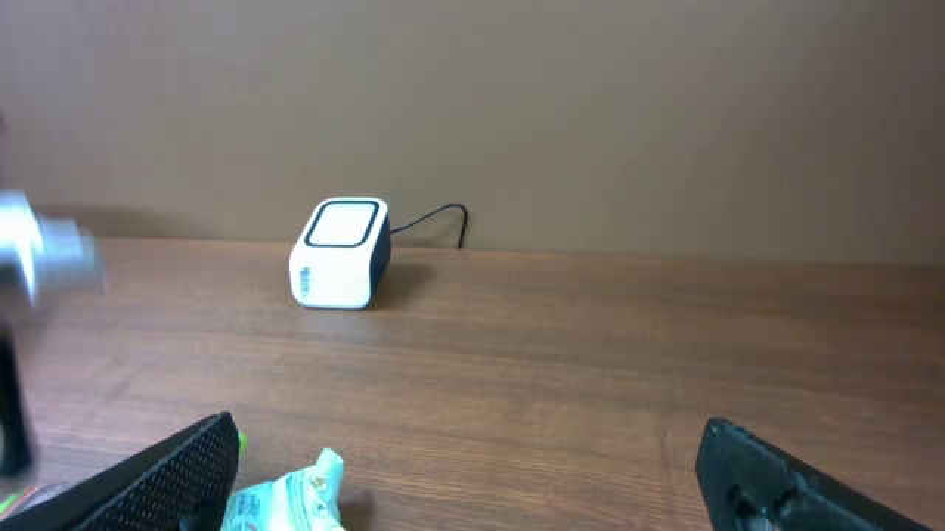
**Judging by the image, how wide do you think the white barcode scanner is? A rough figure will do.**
Edge to edge, the white barcode scanner spans 104 millimetres.

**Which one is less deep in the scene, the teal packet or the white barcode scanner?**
Comparing how far the teal packet and the white barcode scanner are from the camera, the nearer is the teal packet.

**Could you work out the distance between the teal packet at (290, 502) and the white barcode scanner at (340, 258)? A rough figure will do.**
The estimated distance from the white barcode scanner at (340, 258) to the teal packet at (290, 502) is 271 millimetres.

